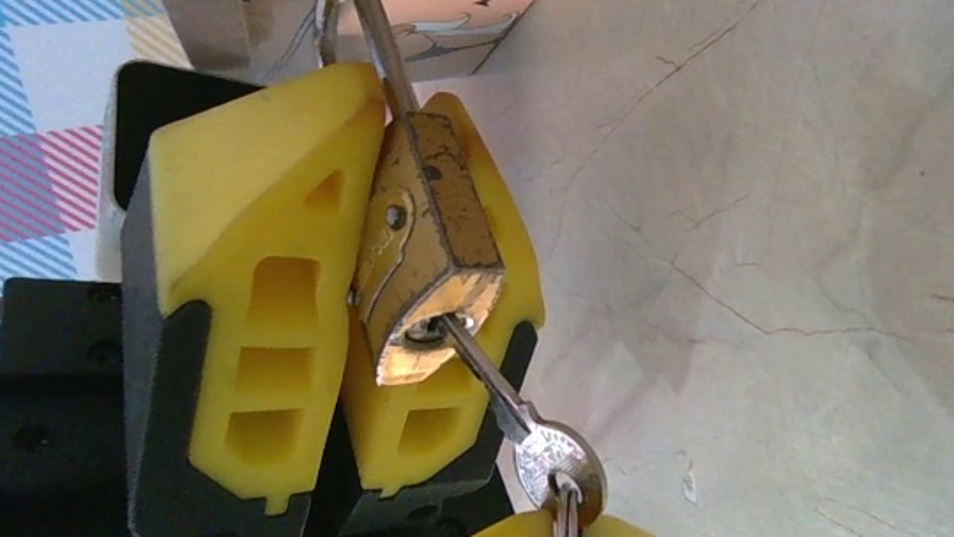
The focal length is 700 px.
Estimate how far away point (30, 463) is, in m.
0.117
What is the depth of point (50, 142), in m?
0.591
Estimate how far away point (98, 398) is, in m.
0.130
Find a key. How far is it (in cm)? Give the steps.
Location: (552, 449)
Opposite edges: (456, 316), (592, 520)
Apparent size = √((592 - 456)² + (520 - 316)²) = 245 px
Actual size ≈ 3.3 cm
Depth = focal length × actual size / apparent size = 700 × 3.3 / 245 = 9.4 cm
